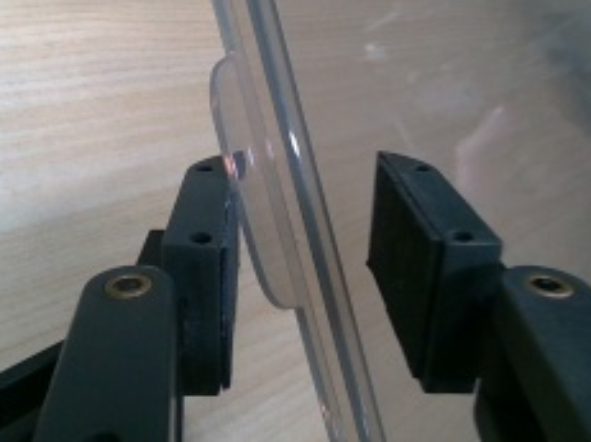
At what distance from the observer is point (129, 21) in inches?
5.94

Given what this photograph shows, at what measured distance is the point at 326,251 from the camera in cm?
10.5

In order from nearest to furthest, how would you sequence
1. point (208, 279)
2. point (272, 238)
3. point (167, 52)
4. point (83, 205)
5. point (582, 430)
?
point (582, 430) < point (208, 279) < point (272, 238) < point (83, 205) < point (167, 52)

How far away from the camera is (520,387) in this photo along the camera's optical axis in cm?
7.7

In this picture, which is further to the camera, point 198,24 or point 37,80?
point 198,24

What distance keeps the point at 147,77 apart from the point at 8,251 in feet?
0.198

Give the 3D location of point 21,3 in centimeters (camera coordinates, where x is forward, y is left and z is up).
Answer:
(13.4, 6.9, 5.4)

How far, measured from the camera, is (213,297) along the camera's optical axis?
3.11 inches

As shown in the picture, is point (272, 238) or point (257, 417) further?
point (257, 417)

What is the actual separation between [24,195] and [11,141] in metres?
0.013

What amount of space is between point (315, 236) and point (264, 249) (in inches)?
0.40

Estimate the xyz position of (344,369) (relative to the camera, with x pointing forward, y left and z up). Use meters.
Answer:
(0.103, -0.009, -0.027)

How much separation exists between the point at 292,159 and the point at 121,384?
5.8 centimetres

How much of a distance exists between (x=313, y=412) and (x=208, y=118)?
3.40 inches

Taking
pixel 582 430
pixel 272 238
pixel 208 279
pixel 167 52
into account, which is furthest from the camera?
pixel 167 52

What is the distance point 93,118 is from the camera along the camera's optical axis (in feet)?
0.448

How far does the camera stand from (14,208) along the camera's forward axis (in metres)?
0.119

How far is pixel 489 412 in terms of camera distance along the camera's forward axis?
0.078m

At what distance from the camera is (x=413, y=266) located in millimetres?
89

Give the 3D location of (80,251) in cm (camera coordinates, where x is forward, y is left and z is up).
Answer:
(12.5, 4.9, -0.7)

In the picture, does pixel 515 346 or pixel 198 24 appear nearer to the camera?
pixel 515 346

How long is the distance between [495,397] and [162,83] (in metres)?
0.116

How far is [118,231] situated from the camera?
132mm
